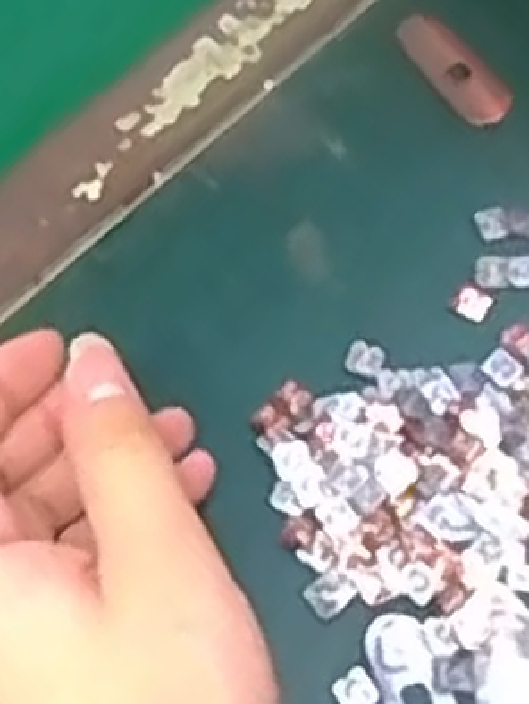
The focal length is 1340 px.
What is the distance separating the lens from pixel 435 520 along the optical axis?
39.7 cm

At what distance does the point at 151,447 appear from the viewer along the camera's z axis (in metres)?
0.339

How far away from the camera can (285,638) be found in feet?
1.263

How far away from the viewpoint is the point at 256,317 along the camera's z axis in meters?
0.424

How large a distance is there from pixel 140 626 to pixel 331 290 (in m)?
0.153

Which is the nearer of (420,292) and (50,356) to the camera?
(50,356)

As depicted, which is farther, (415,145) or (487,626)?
(415,145)

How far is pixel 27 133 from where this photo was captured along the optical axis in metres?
0.617

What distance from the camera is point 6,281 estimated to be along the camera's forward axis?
0.428m

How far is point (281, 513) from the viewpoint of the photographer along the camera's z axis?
397 millimetres

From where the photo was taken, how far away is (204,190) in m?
0.443

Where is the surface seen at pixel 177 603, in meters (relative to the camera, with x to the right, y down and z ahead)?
(-0.020, 0.056, 0.314)

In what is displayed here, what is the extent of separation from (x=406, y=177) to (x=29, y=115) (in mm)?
233

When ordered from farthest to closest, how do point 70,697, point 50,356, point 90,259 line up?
point 90,259 > point 50,356 > point 70,697

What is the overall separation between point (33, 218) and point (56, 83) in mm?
196

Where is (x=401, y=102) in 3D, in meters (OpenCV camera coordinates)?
(0.047, -0.085, 0.462)

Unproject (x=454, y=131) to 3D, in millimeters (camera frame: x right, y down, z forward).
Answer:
(64, -75, 458)

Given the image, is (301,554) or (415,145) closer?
(301,554)

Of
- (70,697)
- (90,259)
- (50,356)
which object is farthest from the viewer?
(90,259)

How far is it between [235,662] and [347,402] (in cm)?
11.6

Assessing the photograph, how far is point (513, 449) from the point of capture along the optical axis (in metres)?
0.404

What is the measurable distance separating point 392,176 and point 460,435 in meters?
0.094
